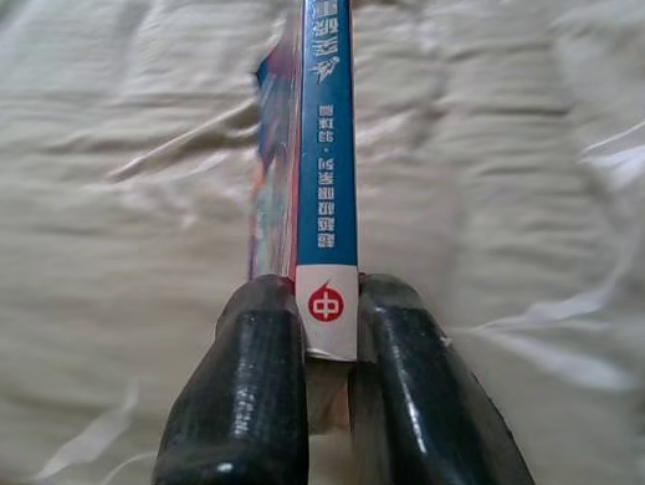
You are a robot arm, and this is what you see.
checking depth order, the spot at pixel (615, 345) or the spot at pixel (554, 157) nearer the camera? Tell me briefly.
It looks like the spot at pixel (615, 345) is nearer.
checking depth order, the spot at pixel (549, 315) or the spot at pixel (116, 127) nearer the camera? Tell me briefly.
It looks like the spot at pixel (549, 315) is nearer.
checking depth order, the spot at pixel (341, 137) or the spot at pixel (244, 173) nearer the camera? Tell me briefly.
It looks like the spot at pixel (341, 137) is nearer.
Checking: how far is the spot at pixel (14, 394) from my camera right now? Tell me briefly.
29.0 centimeters or so.
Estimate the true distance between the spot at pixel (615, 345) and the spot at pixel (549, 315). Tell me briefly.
My estimate is 3.7 centimeters.
